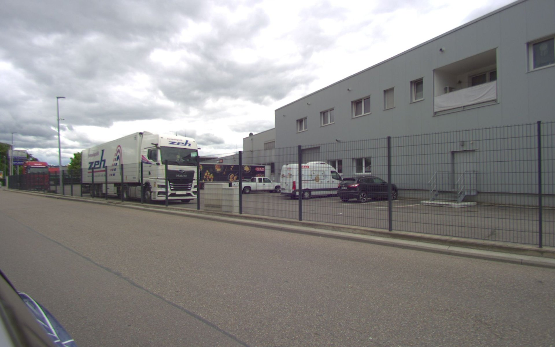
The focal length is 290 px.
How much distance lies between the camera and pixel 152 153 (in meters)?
15.7

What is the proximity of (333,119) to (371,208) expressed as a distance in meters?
13.8

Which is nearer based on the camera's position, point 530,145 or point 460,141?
point 530,145

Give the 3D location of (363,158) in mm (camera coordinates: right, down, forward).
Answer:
(7210, -1050, 23018)

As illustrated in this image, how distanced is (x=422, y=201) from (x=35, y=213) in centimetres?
2086

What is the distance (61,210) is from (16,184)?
3623cm

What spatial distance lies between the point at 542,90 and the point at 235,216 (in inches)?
579

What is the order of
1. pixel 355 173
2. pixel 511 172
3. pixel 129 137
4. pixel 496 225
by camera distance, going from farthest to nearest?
pixel 355 173
pixel 129 137
pixel 511 172
pixel 496 225

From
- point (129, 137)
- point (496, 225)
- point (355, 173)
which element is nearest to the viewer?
point (496, 225)

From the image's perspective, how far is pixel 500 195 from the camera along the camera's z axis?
47.9 feet

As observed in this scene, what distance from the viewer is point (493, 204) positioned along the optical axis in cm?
1421

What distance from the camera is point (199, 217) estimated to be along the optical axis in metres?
10.6

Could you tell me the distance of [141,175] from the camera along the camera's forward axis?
53.2 ft

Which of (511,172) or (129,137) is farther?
(129,137)

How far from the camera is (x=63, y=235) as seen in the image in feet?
26.6

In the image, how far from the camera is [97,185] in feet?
62.3

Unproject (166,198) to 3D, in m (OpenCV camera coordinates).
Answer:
(-4.80, 1.14, 13.00)

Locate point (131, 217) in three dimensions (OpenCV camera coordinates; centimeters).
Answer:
(-575, 178, 1168)

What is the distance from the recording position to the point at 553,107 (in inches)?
501

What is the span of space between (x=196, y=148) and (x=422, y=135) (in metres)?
13.9

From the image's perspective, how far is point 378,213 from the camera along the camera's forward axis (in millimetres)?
11411

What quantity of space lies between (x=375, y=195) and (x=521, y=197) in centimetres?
688

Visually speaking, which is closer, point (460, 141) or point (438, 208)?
point (438, 208)
